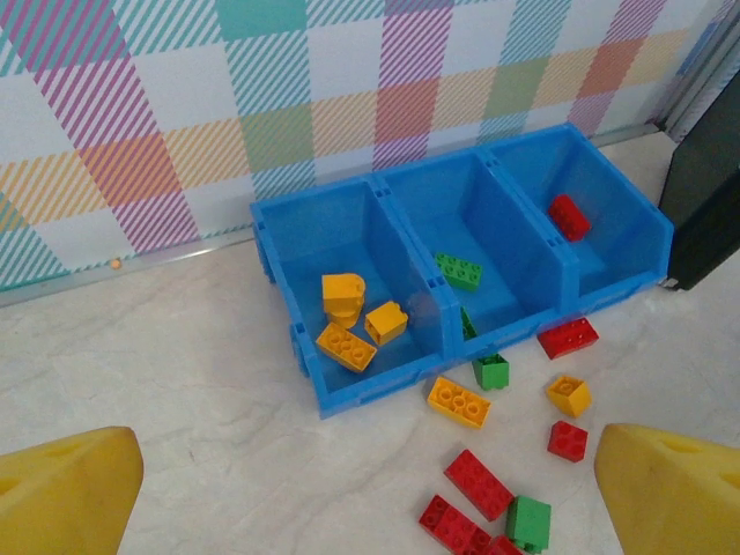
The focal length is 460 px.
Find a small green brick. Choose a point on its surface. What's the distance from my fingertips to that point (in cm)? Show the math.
Where the fingertips would meet: at (367, 450), depth ≈ 9.3 cm
Small green brick: at (491, 369), depth ≈ 51.1 cm
Ahead = object depth - fingertip depth = 51.1 - 9.3 = 41.8 cm
Right of the fingertips ≈ 14.4 cm
Down from the fingertips ≈ 6.7 cm
Straight-line distance = √(ahead² + right² + down²) = √(41.8² + 14.4² + 6.7²) = 44.7 cm
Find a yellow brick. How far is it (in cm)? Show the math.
Pixel: (458, 404)
Edge pixels: (431, 390), (486, 417)
Apparent span = √((486 - 431)² + (417 - 390)²) = 61 px
Real span ≈ 6.5 cm
Distance = focal length × real span / apparent span = 460 × 6.5 / 61 = 49.0 cm
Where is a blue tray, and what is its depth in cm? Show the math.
Pixel: (474, 202)
Edge pixels: (434, 158), (503, 345)
Apparent span = √((503 - 434)² + (345 - 158)²) = 199 px
Real span ≈ 24.5 cm
Distance = focal length × real span / apparent span = 460 × 24.5 / 199 = 56.6 cm
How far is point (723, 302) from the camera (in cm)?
61.1
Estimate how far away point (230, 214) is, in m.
0.635
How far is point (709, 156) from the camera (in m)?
0.568
